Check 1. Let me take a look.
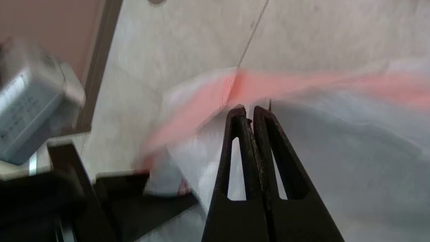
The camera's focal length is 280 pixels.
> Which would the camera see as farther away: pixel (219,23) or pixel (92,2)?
Pixel (92,2).
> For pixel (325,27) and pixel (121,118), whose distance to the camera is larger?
Pixel (121,118).
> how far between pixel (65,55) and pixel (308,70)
0.482 metres.
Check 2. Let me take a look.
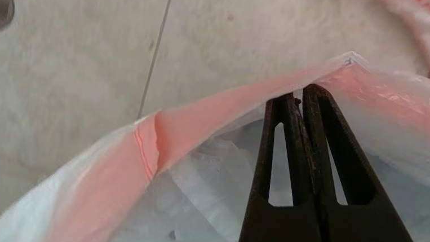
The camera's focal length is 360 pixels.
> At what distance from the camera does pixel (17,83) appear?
0.503 metres.
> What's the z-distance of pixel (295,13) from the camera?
0.394 metres.
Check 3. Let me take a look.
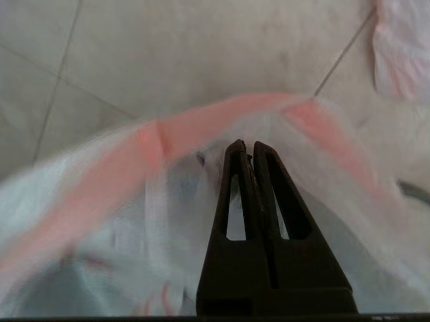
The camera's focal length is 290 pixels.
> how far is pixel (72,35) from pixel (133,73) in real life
0.088 metres.
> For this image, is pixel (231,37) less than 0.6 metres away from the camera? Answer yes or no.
Yes.
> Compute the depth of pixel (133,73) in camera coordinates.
0.386 metres.
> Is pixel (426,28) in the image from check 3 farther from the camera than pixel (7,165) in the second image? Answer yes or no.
No.
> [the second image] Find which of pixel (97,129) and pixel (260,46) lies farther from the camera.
Pixel (97,129).
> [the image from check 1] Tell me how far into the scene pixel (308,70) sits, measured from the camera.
0.408 metres.
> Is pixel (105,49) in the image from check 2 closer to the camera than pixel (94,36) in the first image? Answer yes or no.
Yes.
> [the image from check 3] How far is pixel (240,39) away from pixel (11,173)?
0.415 metres.
